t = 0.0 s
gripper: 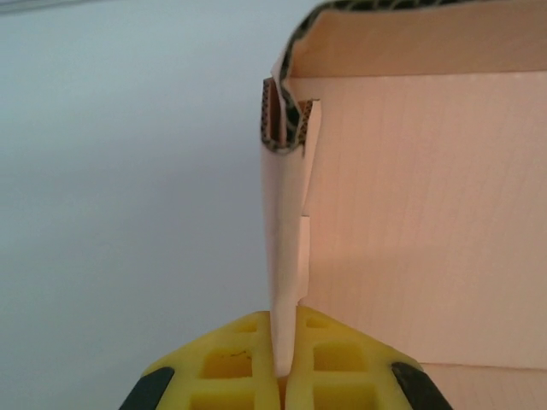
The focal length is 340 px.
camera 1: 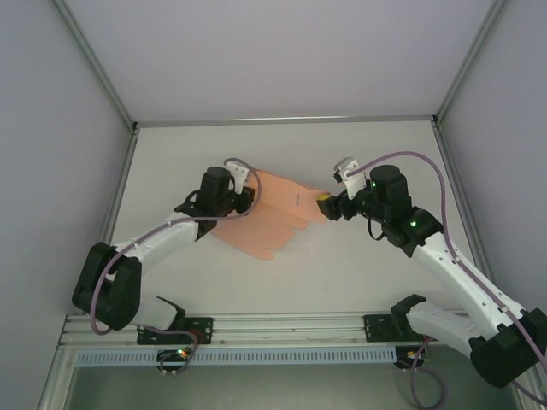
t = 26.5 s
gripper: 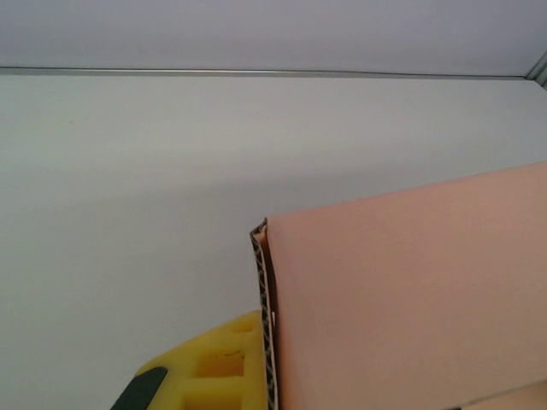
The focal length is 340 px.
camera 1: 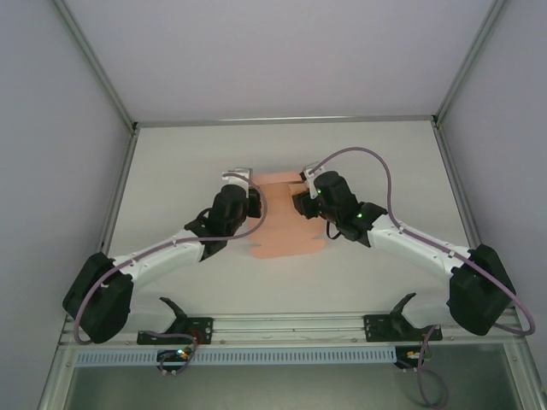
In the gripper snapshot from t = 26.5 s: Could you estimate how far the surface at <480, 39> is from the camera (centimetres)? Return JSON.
{"value_cm": 56.0}
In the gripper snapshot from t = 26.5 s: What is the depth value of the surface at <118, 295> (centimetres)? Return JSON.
{"value_cm": 25.5}
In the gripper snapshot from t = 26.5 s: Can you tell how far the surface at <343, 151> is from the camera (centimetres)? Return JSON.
{"value_cm": 41.0}
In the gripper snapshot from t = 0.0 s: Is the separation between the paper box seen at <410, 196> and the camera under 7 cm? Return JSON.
{"value": false}
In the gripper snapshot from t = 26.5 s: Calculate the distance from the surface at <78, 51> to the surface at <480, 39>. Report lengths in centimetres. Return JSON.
{"value_cm": 62.2}
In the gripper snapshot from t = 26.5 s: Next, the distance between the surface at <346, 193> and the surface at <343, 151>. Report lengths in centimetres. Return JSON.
{"value_cm": 6.9}
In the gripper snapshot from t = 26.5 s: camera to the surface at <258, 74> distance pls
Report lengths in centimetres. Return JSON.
{"value_cm": 49.0}
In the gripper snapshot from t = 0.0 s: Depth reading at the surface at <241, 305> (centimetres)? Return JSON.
{"value_cm": 22.4}
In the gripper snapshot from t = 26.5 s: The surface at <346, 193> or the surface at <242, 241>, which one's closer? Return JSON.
{"value": "surface at <242, 241>"}
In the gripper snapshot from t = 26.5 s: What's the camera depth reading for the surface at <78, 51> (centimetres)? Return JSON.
{"value_cm": 43.4}
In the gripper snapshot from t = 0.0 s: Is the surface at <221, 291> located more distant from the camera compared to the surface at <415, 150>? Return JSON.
{"value": true}
